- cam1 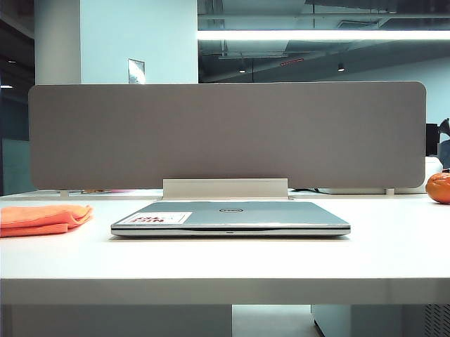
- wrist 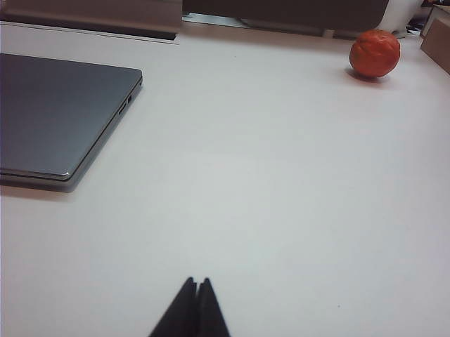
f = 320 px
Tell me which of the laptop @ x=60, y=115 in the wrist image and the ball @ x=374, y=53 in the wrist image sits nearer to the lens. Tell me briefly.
The laptop is closer to the camera.
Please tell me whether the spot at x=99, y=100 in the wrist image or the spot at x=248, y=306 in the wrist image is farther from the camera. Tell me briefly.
The spot at x=99, y=100 in the wrist image is further away.
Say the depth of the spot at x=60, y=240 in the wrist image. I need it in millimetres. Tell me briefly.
Approximately 237 mm.
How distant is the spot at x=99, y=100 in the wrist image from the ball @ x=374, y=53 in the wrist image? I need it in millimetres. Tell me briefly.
They're about 416 mm apart.
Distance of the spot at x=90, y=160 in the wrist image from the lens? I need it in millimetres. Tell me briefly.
The spot at x=90, y=160 in the wrist image sits about 309 mm away.
